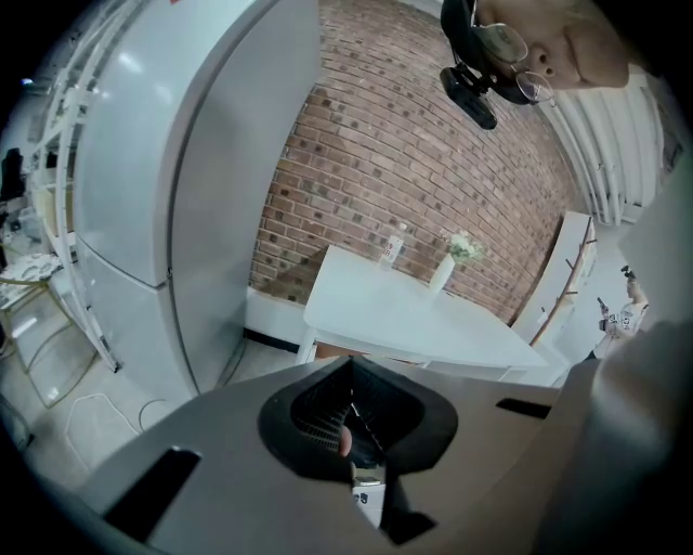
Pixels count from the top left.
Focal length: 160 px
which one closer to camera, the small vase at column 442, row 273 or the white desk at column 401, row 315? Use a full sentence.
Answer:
For the small vase at column 442, row 273 versus the white desk at column 401, row 315, closer to the camera is the white desk.
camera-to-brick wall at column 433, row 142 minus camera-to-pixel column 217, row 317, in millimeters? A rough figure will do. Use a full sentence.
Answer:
Along the depth axis, the brick wall at column 433, row 142 lies beyond pixel column 217, row 317 by 126mm.
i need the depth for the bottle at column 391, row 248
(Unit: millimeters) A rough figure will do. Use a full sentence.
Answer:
As far as I can tell, the bottle at column 391, row 248 is 693mm from the camera.
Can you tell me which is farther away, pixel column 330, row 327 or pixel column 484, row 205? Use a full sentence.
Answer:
Between pixel column 484, row 205 and pixel column 330, row 327, the one that lies farther from the camera is pixel column 484, row 205.
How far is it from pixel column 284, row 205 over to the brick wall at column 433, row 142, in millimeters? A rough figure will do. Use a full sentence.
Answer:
Measured point to point, pixel column 284, row 205 and the brick wall at column 433, row 142 are 803mm apart.
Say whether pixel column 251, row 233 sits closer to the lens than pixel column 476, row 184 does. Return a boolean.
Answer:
true
